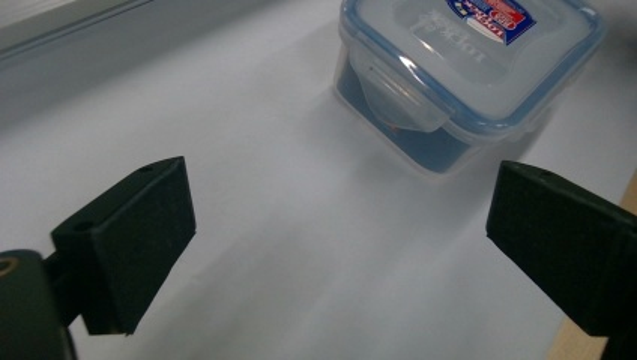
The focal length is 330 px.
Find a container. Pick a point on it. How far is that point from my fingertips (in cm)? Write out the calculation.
Where the fingertips would meet: pixel (347, 186), depth ≈ 11.2 cm
Container: pixel (464, 74), depth ≈ 12.9 cm
Forward = object depth - fingertip depth = 12.9 - 11.2 = 1.7 cm
Right of the fingertips ≈ 4.8 cm
Down from the fingertips ≈ -4.4 cm
Total distance = √(forward² + right² + down²) = √(1.7² + 4.8² + (-4.4)²) = 6.7 cm
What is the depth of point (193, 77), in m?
0.171
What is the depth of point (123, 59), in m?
0.170
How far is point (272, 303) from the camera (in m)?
0.126
